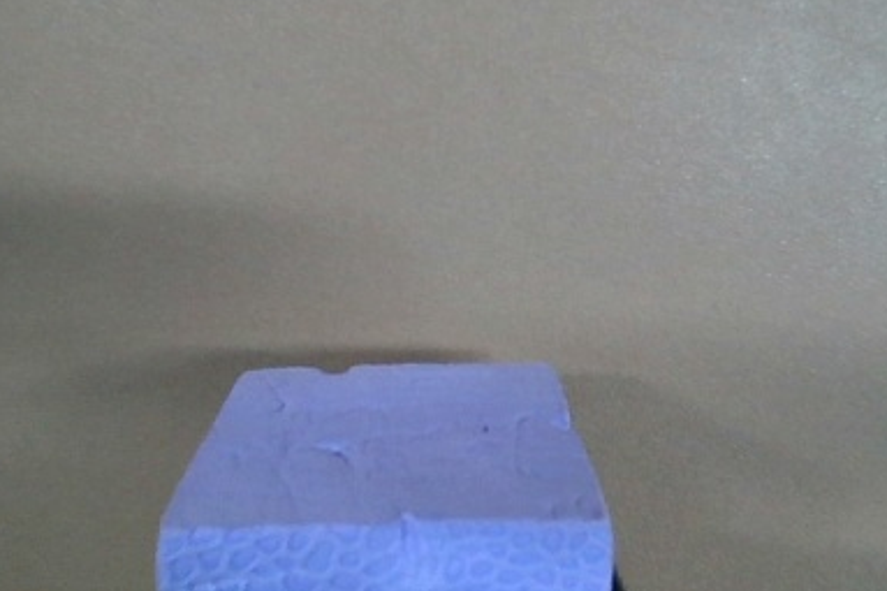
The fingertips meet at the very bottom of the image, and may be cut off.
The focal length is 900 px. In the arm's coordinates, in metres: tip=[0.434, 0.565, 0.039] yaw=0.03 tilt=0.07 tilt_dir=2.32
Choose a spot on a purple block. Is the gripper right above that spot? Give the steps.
Purple block: at (387, 548)
Where the gripper would land: (403, 566)
Offset right in the picture: about 0.005 m
Offset up in the picture: about 0.025 m
Picture right, in the arm's axes = (cos(yaw), sin(yaw)) = (cos(0.03), sin(0.03)) = (1.000, 0.030)
Picture up, in the arm's axes = (-sin(yaw), cos(yaw)) = (-0.030, 1.000)
Move = offset right * picture right + offset up * picture up = 0.005 * (1.000, 0.030) + 0.025 * (-0.030, 1.000) = (0.004, 0.025) m
Target = tip + move = (0.434, 0.565) + (0.004, 0.025) = (0.438, 0.590) m
Distance to move = sqrt(0.004^2 + 0.025^2) = 0.025 m
Lined up (within 0.02 m)? 0.025 >= 0.02, so no
